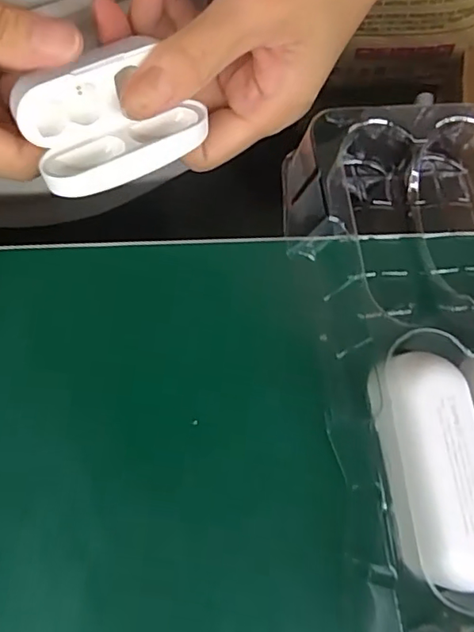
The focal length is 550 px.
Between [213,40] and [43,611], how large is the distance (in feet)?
0.612

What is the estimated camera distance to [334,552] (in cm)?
18.3

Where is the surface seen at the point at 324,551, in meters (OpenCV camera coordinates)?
(0.026, 0.070, 0.185)

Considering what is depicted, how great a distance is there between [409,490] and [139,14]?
193 mm

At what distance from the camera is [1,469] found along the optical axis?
7.24 inches

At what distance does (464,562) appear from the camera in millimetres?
160

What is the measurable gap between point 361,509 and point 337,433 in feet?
0.074

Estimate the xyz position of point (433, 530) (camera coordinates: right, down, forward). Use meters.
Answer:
(0.051, 0.055, 0.160)

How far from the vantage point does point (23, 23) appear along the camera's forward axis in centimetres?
16.9

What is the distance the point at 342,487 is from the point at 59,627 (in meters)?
0.093

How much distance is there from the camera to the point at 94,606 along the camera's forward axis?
0.175 metres

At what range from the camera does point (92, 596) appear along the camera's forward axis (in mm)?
175

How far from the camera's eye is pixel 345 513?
0.184 m

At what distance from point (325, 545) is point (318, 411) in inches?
1.56

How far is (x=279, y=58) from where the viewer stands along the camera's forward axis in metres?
0.199

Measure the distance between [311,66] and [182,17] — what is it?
63 millimetres

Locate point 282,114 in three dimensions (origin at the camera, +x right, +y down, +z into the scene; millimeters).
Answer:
(17, -80, 210)

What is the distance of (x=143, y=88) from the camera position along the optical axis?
0.185 metres
